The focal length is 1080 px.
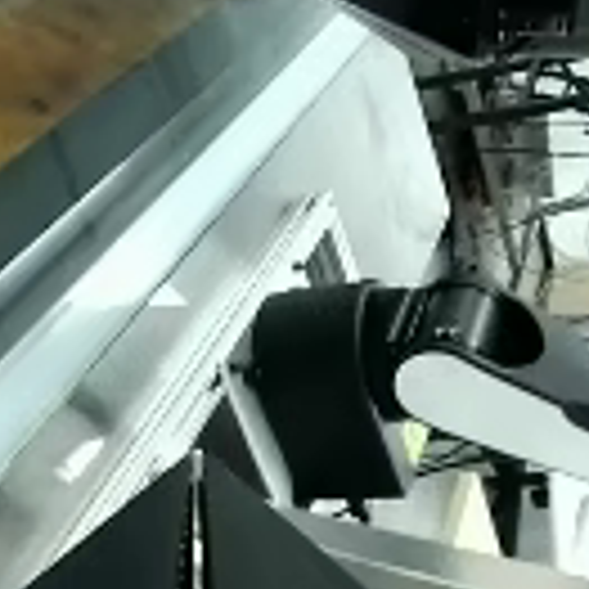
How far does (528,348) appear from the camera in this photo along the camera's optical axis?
0.627 metres

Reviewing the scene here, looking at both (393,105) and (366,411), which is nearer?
(366,411)

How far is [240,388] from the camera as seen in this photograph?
65.0cm

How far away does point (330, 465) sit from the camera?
681 millimetres

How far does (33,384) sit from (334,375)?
205 millimetres

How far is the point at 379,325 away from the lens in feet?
2.133

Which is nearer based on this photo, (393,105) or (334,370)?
(334,370)

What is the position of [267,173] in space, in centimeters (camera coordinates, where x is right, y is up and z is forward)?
(-2.0, 8.8, 79.1)

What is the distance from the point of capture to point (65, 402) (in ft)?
1.731

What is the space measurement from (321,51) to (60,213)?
1.333ft

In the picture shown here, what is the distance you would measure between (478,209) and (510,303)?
3317 millimetres

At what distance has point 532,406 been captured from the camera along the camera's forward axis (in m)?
0.599

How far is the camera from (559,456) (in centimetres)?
61.0

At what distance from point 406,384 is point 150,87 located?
24.0cm

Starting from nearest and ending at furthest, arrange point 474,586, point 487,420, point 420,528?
point 474,586 < point 487,420 < point 420,528

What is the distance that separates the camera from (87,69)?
1.992ft

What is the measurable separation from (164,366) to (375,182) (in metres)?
0.430

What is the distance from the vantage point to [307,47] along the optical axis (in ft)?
2.908

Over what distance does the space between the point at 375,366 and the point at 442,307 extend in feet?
0.170

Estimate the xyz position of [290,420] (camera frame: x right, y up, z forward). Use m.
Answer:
(-0.003, -0.078, 0.671)

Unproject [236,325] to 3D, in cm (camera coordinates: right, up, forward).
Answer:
(-3.6, -1.9, 66.5)

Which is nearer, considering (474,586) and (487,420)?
(474,586)

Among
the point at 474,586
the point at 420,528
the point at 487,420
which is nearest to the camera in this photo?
the point at 474,586
